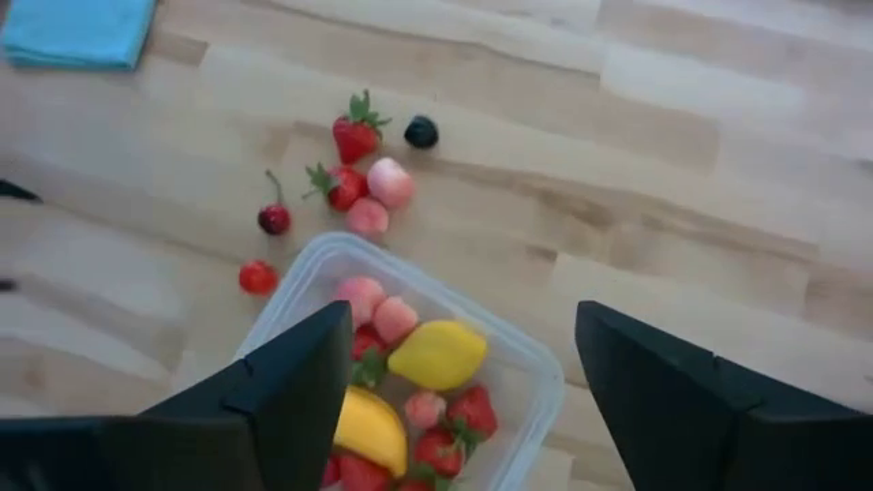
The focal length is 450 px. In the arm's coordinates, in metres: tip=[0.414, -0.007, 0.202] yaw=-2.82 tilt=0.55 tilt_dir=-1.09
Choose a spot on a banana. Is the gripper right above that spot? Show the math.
Banana: at (371, 434)
Going straight down, the gripper lands at: (479, 325)
Offset right in the image ≈ -0.065 m
Offset up in the image ≈ -0.066 m
Image right, in the arm's axes = (cos(yaw), sin(yaw)) = (cos(-2.82), sin(-2.82)) = (-0.949, -0.316)
Image up, in the arm's axes = (-sin(yaw), cos(yaw)) = (0.316, -0.949)
Move = offset right × image right + offset up × image up = -0.065 × (-0.949, -0.316) + (-0.066) × (0.316, -0.949) = (0.041, 0.083) m
Target = tip + move = (0.414, -0.007) + (0.041, 0.083) = (0.455, 0.076) m
Length of the move = √(0.041² + 0.083²) = 0.093 m
Lined up (within 0.02 m)? 0.093 ≥ 0.02, so no
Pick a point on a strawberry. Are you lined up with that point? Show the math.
Strawberry: at (356, 124)
Going straight down, the gripper lands at: (479, 325)
Offset right in the image ≈ -0.084 m
Offset up in the image ≈ 0.141 m
Image right, in the arm's axes = (cos(yaw), sin(yaw)) = (cos(-2.82), sin(-2.82)) = (-0.949, -0.316)
Image up, in the arm's axes = (-sin(yaw), cos(yaw)) = (0.316, -0.949)
Move = offset right × image right + offset up × image up = -0.084 × (-0.949, -0.316) + 0.141 × (0.316, -0.949) = (0.124, -0.107) m
Target = tip + move = (0.414, -0.007) + (0.124, -0.107) = (0.538, -0.114) m
Length of the move = √(0.124² + (-0.107)²) = 0.164 m
Lined up (within 0.02 m)? 0.164 ≥ 0.02, so no
